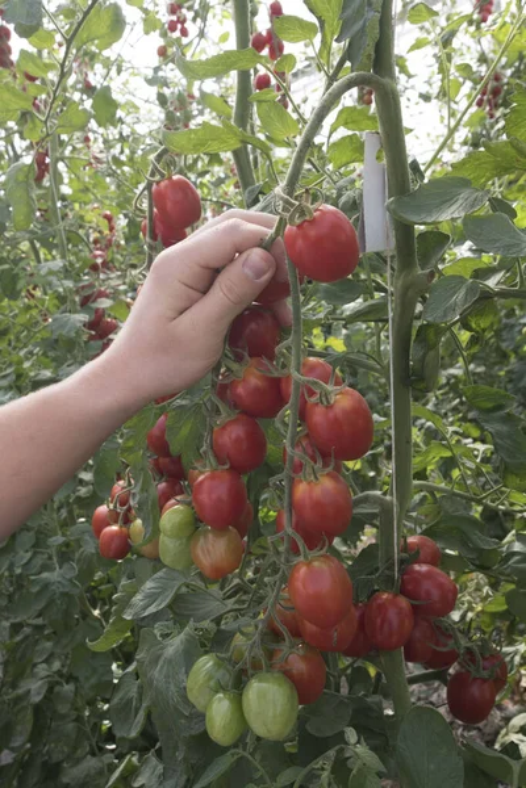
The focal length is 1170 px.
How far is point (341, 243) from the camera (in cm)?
73.8
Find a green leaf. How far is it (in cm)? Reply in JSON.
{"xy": [438, 201], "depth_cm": 78.0}
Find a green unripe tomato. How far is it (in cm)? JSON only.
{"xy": [270, 705], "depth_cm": 74.8}
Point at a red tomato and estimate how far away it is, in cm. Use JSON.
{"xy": [324, 246], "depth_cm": 73.2}
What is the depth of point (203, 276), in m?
0.827
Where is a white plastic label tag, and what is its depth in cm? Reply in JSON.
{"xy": [375, 201], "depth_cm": 82.6}
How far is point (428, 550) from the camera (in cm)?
95.7
